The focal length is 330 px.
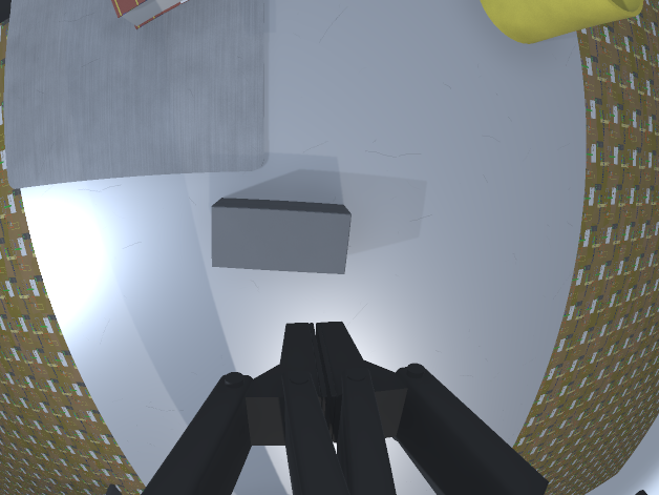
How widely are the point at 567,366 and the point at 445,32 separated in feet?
7.339

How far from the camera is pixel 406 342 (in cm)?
28.0

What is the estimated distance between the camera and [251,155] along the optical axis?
0.709 feet

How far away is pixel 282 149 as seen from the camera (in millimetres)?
220

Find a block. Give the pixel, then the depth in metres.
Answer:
[279,235], 0.204 metres

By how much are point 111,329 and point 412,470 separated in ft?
1.265

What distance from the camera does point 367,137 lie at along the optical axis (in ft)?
0.733

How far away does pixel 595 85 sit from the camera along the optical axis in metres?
1.141

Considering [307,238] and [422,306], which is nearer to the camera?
[307,238]

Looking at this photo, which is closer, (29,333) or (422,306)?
(422,306)

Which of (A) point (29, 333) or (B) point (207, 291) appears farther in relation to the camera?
(A) point (29, 333)

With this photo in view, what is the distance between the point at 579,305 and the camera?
151.0cm

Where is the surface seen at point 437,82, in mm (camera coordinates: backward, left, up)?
(-216, -82, 120)

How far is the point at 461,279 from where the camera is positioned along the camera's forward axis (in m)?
0.267

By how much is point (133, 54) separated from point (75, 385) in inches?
75.86

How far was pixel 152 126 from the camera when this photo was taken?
0.200 meters

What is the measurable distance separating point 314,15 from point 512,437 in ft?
1.710

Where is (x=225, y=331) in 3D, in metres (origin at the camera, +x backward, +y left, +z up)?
(-0.258, 0.085, -0.070)
